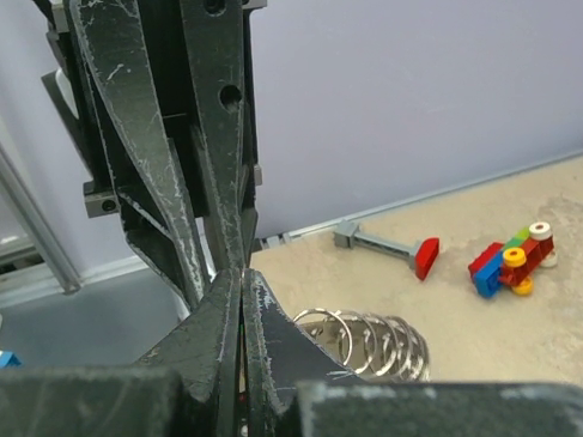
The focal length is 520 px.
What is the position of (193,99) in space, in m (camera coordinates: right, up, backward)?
(-0.035, 0.042, -0.184)

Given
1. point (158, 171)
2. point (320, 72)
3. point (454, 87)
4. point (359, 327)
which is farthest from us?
point (454, 87)

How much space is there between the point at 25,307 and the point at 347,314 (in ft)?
1.809

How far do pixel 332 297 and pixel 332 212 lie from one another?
215 mm

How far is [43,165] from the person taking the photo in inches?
30.97

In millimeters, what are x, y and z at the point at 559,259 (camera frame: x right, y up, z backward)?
(383, -58, -777)

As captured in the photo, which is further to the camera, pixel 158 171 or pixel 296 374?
pixel 158 171

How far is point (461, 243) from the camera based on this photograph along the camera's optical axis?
0.829 m

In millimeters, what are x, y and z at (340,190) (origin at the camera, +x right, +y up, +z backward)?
(85, 49, -934)

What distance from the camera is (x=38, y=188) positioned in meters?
0.804

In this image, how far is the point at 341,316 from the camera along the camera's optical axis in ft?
2.415

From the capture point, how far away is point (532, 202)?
870mm

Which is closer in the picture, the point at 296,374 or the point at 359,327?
the point at 296,374

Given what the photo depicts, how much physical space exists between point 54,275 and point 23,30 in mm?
426

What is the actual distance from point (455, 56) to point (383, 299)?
390 millimetres

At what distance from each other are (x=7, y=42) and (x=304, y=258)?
0.540 meters

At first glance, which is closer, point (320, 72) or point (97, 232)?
point (320, 72)

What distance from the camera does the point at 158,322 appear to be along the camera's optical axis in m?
0.790

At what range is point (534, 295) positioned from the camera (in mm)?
739

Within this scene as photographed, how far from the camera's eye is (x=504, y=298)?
743 mm

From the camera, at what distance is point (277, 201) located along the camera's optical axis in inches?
36.19

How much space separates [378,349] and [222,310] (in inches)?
25.13

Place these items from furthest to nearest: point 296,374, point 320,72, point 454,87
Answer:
point 454,87, point 320,72, point 296,374
